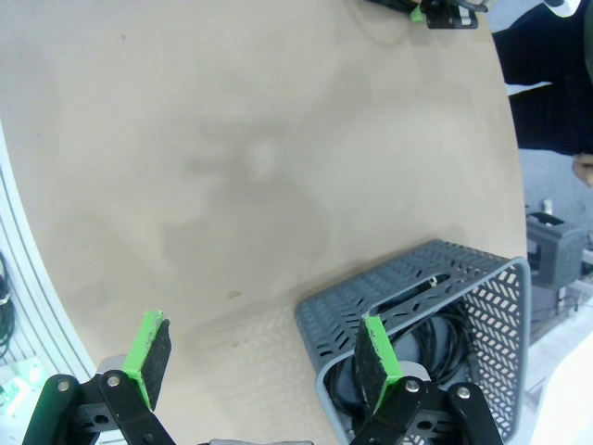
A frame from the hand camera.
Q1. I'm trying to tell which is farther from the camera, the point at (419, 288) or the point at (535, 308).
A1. point at (535, 308)

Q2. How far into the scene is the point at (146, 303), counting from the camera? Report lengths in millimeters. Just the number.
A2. 312

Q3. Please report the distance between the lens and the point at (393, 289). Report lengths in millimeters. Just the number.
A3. 297

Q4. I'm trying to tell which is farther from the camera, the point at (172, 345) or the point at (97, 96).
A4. point at (172, 345)

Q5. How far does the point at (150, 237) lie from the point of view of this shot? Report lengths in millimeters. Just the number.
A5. 303

